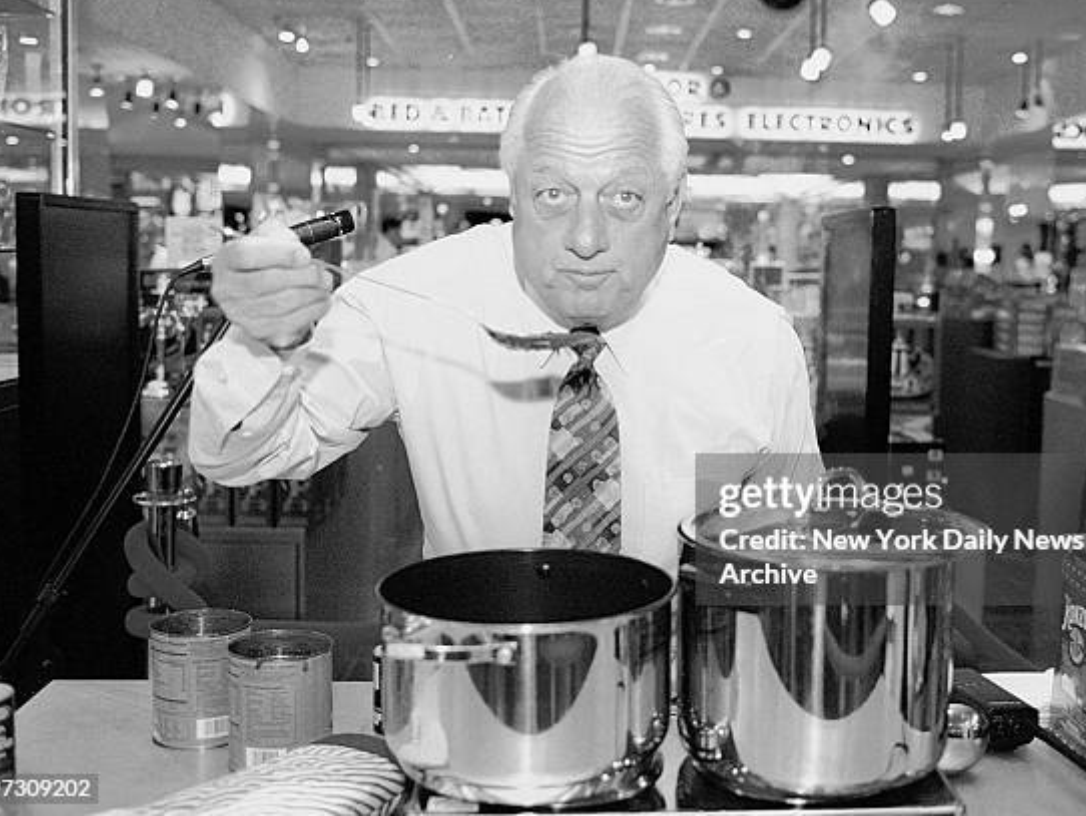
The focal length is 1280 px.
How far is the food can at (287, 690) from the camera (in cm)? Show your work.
Edges: (266, 628), (266, 761)
Real size ≈ 12.0 cm
Apparent size = 761 − 628 = 133 px
Distance = focal length × real size / apparent size = 1280 × 12.0 / 133 = 115.5 cm
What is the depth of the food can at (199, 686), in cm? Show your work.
Edges: (199, 608), (199, 749)
Real size ≈ 13.5 cm
Apparent size = 749 − 608 = 141 px
Distance = focal length × real size / apparent size = 1280 × 13.5 / 141 = 122.6 cm
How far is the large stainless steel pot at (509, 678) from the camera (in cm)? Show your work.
Edges: (378, 678), (671, 678)
Real size ≈ 19.5 cm
Apparent size = 671 − 378 = 293 px
Distance = focal length × real size / apparent size = 1280 × 19.5 / 293 = 85.2 cm
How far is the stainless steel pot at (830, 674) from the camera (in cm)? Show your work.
Edges: (810, 512), (810, 803)
Real size ≈ 20.4 cm
Apparent size = 803 − 512 = 291 px
Distance = focal length × real size / apparent size = 1280 × 20.4 / 291 = 89.7 cm
